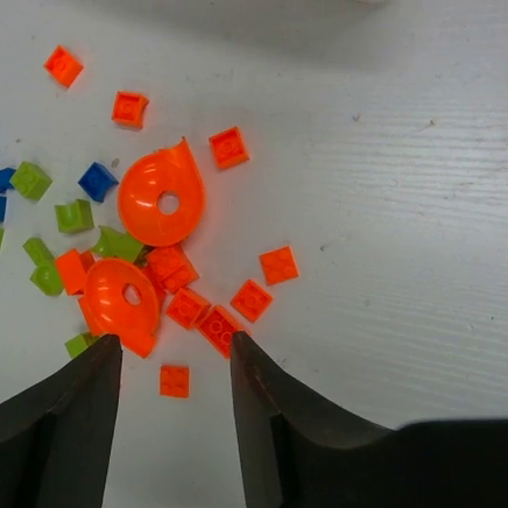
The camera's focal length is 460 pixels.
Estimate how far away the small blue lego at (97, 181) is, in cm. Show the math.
Actual size ~ 1.8 cm
Endpoints: (87, 193), (108, 171)
Size in pixels = sqrt((108 - 87)**2 + (193 - 171)**2) = 30 px
Depth = focal length * actual size / size in pixels = 460 * 1.8 / 30 = 27.6 cm
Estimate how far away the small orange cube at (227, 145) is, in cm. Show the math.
Actual size ~ 1.7 cm
Endpoints: (223, 132), (234, 164)
Size in pixels = sqrt((234 - 223)**2 + (164 - 132)**2) = 34 px
Depth = focal length * actual size / size in pixels = 460 * 1.7 / 34 = 23.0 cm
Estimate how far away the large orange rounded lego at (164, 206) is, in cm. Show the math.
Actual size ~ 4.7 cm
Endpoints: (144, 156), (178, 242)
Size in pixels = sqrt((178 - 144)**2 + (242 - 156)**2) = 92 px
Depth = focal length * actual size / size in pixels = 460 * 4.7 / 92 = 23.5 cm
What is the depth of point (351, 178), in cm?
21.9
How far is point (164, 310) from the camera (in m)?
0.25
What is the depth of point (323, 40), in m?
0.22
